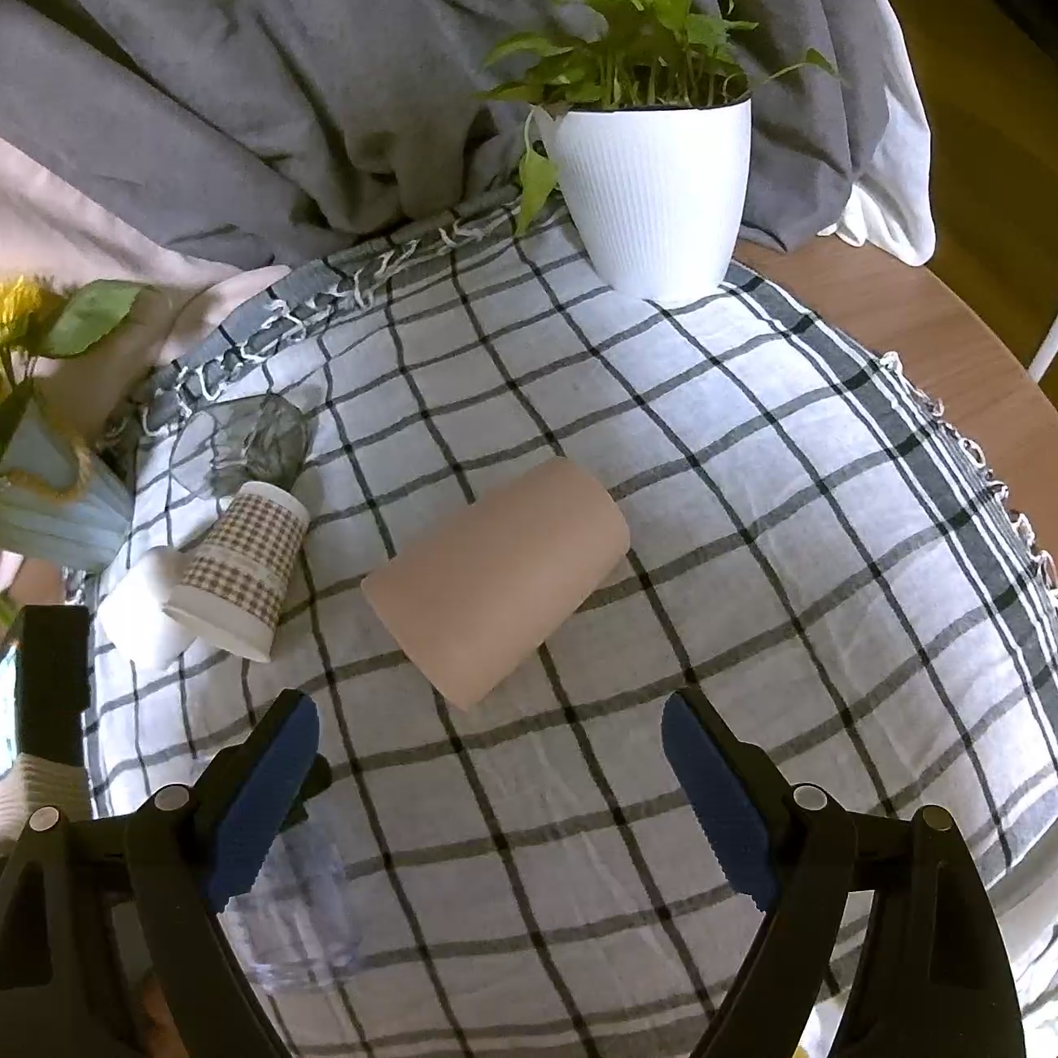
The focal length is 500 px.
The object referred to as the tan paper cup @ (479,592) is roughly 10.4 centimeters long.
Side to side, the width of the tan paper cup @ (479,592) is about 6.4 centimeters.
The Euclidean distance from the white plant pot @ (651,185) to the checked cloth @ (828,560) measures 22.7 centimeters.
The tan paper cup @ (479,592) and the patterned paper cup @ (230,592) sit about 14.1 centimeters from each other.
